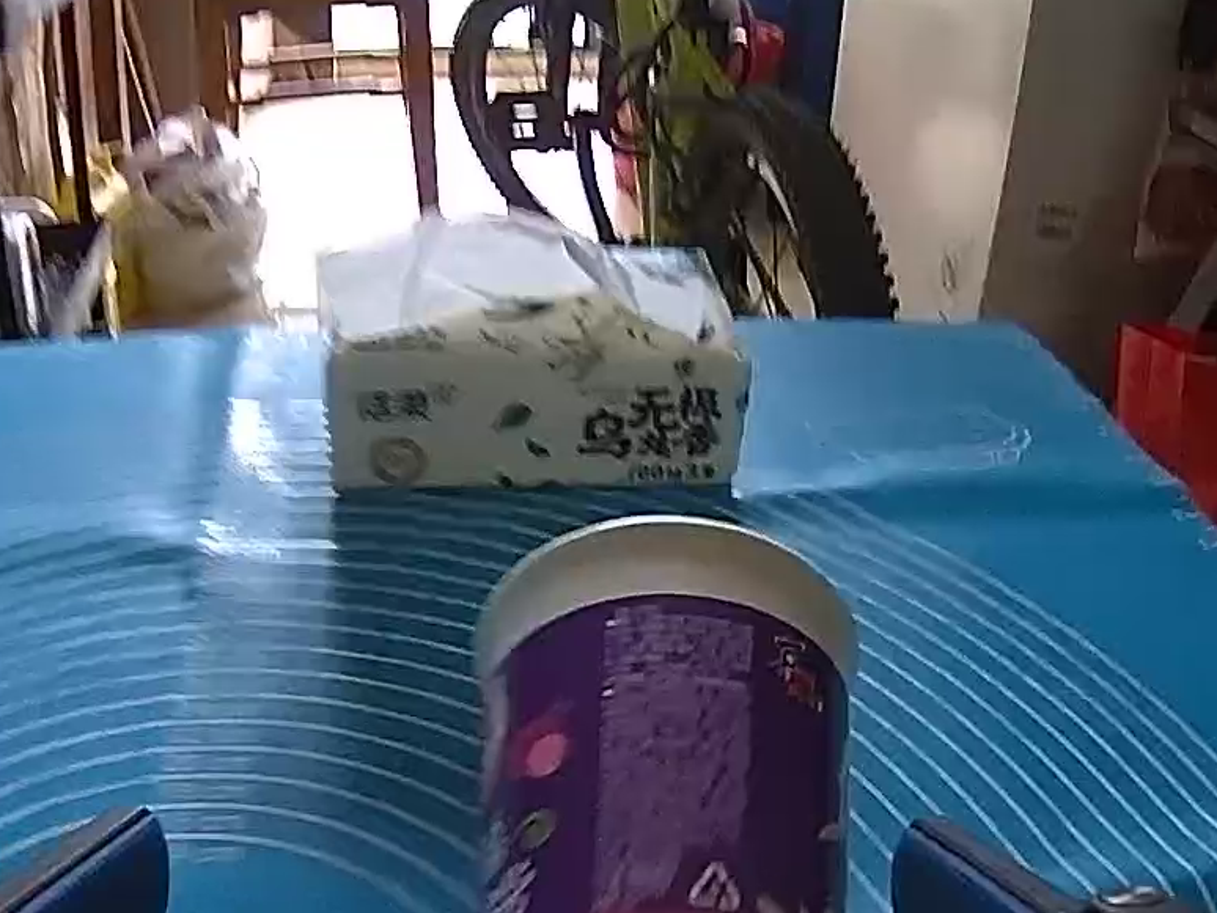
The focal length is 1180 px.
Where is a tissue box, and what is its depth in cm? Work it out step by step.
Position in the image: (538, 399)
Endpoints: (326, 353), (744, 348)
Size in pixels = √((744 - 326)² + (353 - 348)²) = 418 px
Real size ≈ 12.4 cm
Depth = focal length · real size / size in pixels = 1180 · 12.4 / 418 = 35.0 cm
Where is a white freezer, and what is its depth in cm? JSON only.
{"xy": [994, 22], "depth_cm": 116.8}
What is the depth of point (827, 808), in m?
0.187
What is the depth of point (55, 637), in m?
0.299
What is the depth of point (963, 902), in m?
0.116
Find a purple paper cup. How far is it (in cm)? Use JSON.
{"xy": [664, 839], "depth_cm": 17.2}
